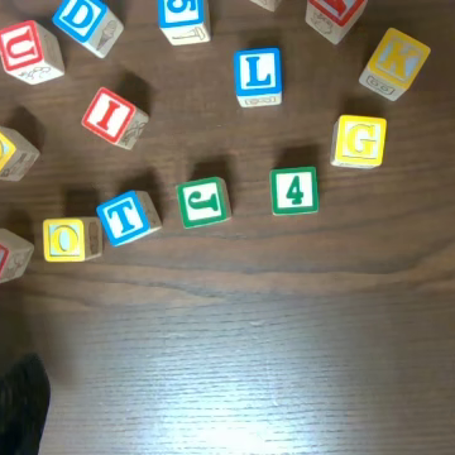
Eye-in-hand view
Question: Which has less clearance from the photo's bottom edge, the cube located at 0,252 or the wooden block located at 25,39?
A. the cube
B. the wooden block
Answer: A. the cube

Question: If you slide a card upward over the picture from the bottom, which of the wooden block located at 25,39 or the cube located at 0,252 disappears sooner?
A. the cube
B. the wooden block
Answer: A. the cube

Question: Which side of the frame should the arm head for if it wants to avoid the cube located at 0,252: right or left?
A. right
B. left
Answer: A. right

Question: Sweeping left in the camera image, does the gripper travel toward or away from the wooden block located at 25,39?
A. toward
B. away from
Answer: A. toward

